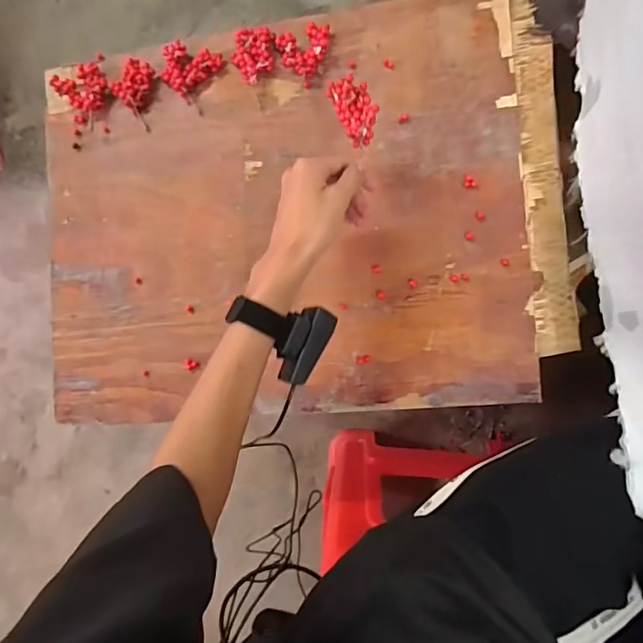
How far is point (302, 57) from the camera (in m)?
0.536
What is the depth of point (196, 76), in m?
0.560
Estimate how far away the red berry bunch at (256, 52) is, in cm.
55.6
